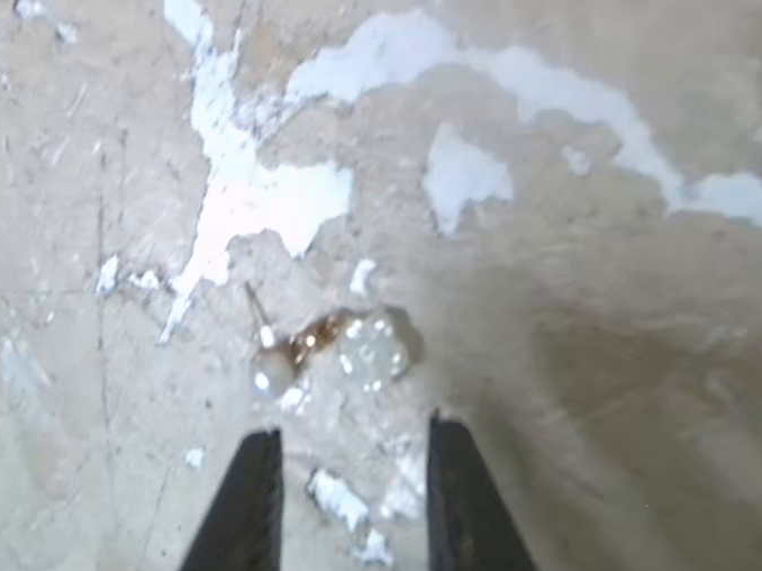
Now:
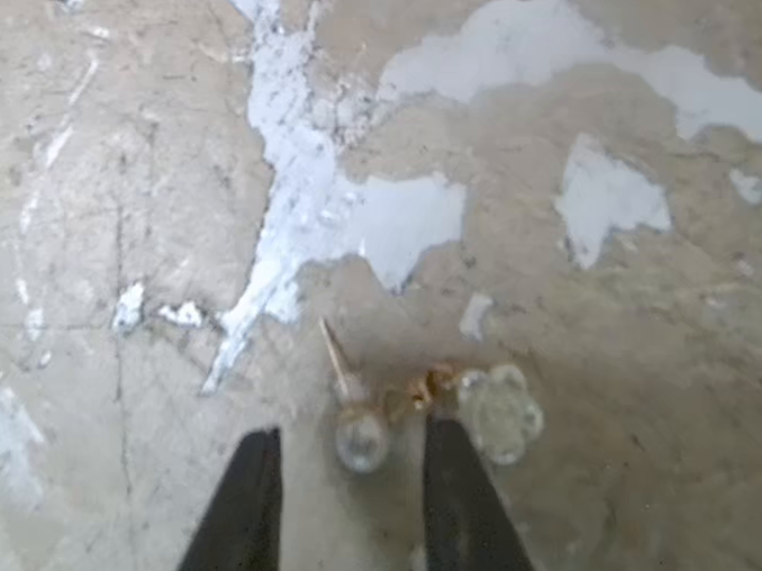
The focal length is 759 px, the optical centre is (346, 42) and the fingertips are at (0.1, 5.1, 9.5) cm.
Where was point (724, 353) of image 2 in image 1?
[560, 304]
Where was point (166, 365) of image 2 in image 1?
[133, 321]
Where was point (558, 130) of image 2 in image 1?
[424, 121]
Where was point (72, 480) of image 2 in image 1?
[67, 413]
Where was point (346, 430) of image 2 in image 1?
[263, 371]
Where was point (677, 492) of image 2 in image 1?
[525, 426]
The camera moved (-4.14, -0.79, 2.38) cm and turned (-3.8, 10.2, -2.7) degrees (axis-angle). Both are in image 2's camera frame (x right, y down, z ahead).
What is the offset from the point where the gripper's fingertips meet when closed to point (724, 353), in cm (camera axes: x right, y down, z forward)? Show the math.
Same point in image 1: (560, 304)
Lens distortion: small
Corrected for the turn = (560, 304) rotated by (3.8, -10.2, 2.7) degrees = (406, 248)
Parallax in x = 406 − 724 = -318 px
Pixels from centre = 406 − 346 = 60 px
Depth = (focal length × move right − pixels from centre × move ahead) ÷ parallax = (759 × (-4.14) − 60 × 2.38) ÷ (-318) = (-3142.26 − 142.8) ÷ (-318) = -3285.06 ÷ (-318) = 10.3 cm
Right of the camera ≈ 5.1 cm
Down from the camera ≈ 3.9 cm
From the fingertips = (right, down, depth) − fingertips = (5.1, 3.9, 10.3) − (0.1, 5.1, 9.5) = (5.0, -1.2, 0.8) cm
Would the fingertips close on that exact spot? no
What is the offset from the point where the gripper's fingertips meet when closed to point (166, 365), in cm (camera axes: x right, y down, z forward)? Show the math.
Same point in image 1: (133, 321)
Lens distortion: small
Corrected for the turn = (133, 321) rotated by (3.8, -10.2, 2.7) degrees = (-28, 268)
Parallax in x = -28 − 166 = -194 px
Pixels from centre = -28 − 346 = -374 px
Depth = (focal length × move right − pixels from centre × move ahead) ÷ parallax = (759 × (-4.14) − (-374) × 2.38) ÷ (-194) = (-3142.26 − (-890.12)) ÷ (-194) = -2252.14 ÷ (-194) = 11.6 cm
Right of the camera ≈ -2.8 cm
Down from the camera ≈ 4.6 cm
From the fingertips = (right, down, depth) − fingertips = (-2.8, 4.6, 11.6) − (0.1, 5.1, 9.5) = (-2.9, -0.5, 2.1) cm
Would the fingertips close on that exact spot? no
